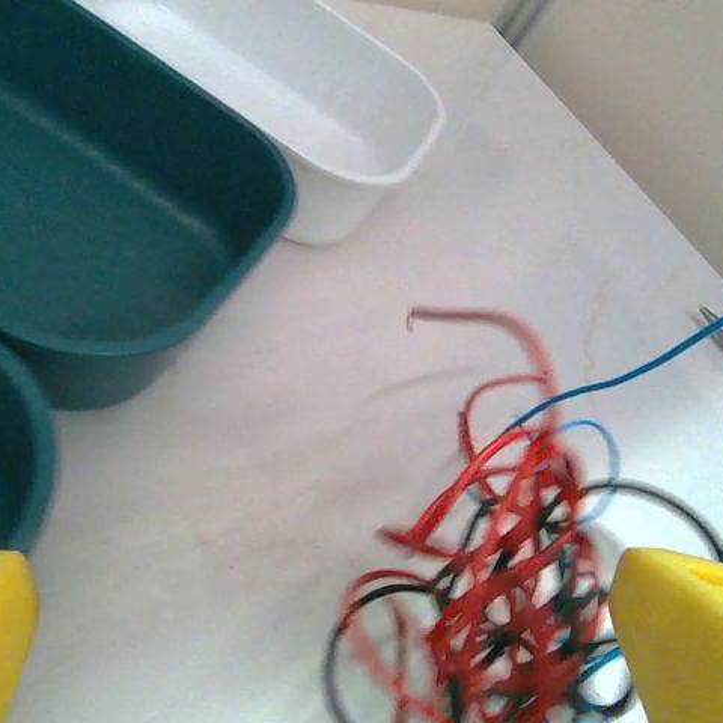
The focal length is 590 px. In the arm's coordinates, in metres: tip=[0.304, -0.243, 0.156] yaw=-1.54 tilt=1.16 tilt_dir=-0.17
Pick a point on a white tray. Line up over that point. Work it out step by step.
White tray: at (342, 113)
Going straight down, the gripper lands at: (151, 707)
Error right in the picture: about 0.068 m
Error up in the picture: about 0.370 m
Picture right, in the arm's axes = (cos(yaw), sin(yaw)) = (cos(-1.54), sin(-1.54)) = (0.031, -1.000)
Picture up, in the arm's axes = (-sin(yaw), cos(yaw)) = (1.000, 0.031)
Move = error right * picture right + error up * picture up = 0.068 * (0.031, -1.000) + 0.370 * (1.000, 0.031) = (0.372, -0.057) m
Target = tip + move = (0.304, -0.243) + (0.372, -0.057) = (0.676, -0.300) m
Distance to move = sqrt(0.372^2 + (-0.057)^2) = 0.376 m
Lined up before moving (within 0.02 m)? 0.376 >= 0.02, so no
